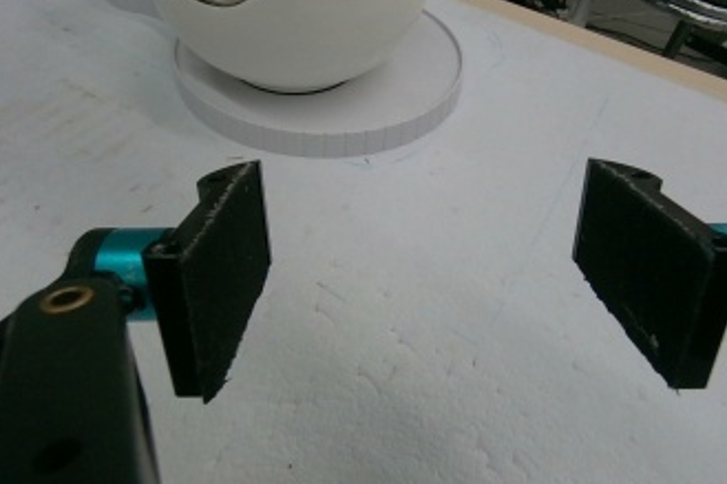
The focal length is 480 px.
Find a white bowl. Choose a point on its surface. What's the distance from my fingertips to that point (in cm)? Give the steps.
Where the fingertips would meet: at (421, 246), depth ≈ 11.2 cm
White bowl: at (294, 18), depth ≈ 18.9 cm
Ahead = object depth - fingertip depth = 18.9 - 11.2 = 7.7 cm
Right of the fingertips ≈ -4.4 cm
Down from the fingertips ≈ -8.5 cm
Straight-line distance = √(ahead² + right² + down²) = √(7.7² + (-4.4)² + (-8.5)²) = 12.3 cm
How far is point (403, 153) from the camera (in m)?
0.245
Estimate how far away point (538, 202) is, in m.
0.231
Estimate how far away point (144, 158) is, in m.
0.225
